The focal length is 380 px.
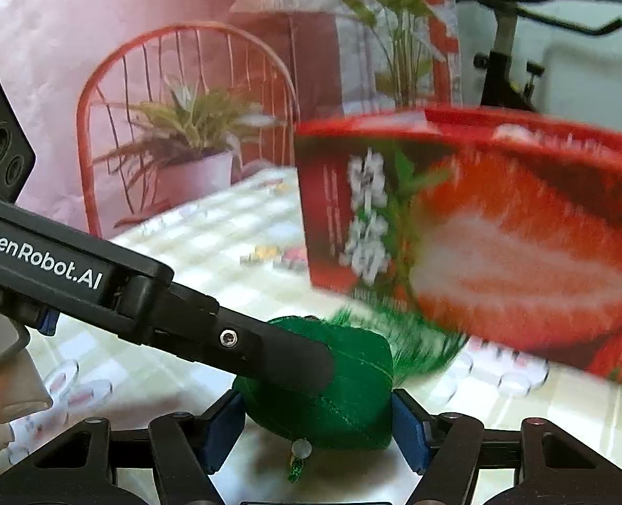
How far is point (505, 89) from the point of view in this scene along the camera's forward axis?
0.92m

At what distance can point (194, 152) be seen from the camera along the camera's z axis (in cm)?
64.5

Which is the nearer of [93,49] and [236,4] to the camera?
[93,49]

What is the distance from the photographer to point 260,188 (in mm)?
610

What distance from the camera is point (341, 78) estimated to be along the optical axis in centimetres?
75.6

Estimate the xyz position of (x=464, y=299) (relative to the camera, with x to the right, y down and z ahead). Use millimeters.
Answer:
(94, 27, 224)

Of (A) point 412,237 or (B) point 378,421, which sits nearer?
(B) point 378,421

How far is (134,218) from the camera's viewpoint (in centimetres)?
62.0

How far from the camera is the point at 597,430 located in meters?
0.15

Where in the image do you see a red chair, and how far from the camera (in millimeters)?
(81,125), 521 millimeters

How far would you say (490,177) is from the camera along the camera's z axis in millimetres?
187

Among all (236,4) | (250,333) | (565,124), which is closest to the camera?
(250,333)

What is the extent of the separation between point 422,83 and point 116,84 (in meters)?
0.68

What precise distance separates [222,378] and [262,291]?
10.5 centimetres

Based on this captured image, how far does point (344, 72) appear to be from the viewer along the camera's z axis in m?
0.75

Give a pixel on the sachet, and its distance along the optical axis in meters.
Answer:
(334, 409), 0.119 meters

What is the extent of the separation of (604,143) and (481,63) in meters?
0.83

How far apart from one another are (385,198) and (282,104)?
1.784 feet

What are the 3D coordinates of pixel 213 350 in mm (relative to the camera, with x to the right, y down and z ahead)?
(-25, 24, 94)

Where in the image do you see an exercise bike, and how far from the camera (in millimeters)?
[504,34], 861 millimeters
